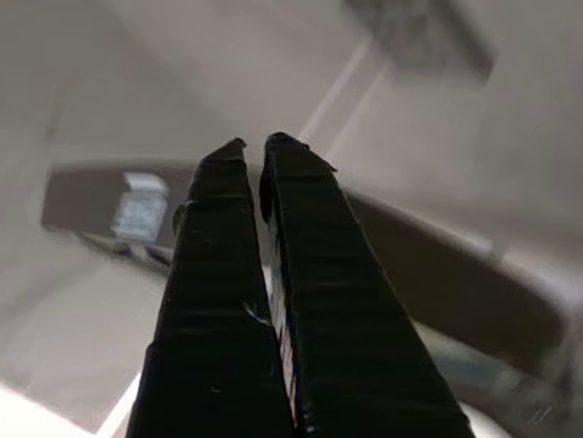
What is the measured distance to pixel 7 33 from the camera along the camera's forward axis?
806mm

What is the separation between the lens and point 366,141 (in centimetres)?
75.9

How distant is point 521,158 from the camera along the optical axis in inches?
24.57

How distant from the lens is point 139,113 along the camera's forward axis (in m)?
0.913

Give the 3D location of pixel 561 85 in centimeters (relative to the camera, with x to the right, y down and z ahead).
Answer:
(17.0, -8.4, 52.0)

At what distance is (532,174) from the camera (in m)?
0.632

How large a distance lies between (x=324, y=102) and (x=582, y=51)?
29.2 centimetres

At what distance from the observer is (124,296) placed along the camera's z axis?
0.932 m

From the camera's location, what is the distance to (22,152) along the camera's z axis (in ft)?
2.737

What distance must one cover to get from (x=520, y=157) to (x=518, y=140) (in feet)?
0.079

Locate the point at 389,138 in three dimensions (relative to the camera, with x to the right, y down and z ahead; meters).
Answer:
(0.086, -0.071, 0.727)

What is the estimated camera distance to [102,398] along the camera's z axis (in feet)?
3.055

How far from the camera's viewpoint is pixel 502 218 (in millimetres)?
729

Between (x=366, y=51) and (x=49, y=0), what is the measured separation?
395mm

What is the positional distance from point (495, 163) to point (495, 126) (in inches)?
1.97

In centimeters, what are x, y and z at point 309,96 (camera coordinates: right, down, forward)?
(1.5, -11.4, 74.8)
